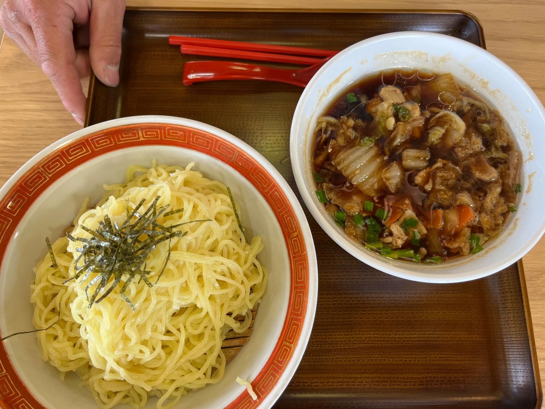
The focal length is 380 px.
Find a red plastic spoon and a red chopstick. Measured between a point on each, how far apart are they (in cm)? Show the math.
Red plastic spoon: pixel (246, 72), depth: about 30.2 cm
Red chopstick: pixel (248, 47), depth: about 30.9 cm
Gap in the image plane: about 2.4 cm
Depth gap = 30.9 - 30.2 = 0.7 cm
Total distance = sqrt(gap in the image plane^2 + depth gap^2) = sqrt(2.4^2 + 0.7^2) = 2.5 cm
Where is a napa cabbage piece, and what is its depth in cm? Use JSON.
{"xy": [362, 167], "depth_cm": 26.3}
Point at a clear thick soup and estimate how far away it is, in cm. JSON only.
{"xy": [415, 166], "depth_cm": 26.5}
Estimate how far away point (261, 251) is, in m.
0.251
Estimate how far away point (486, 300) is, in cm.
26.6
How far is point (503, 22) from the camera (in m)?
0.338
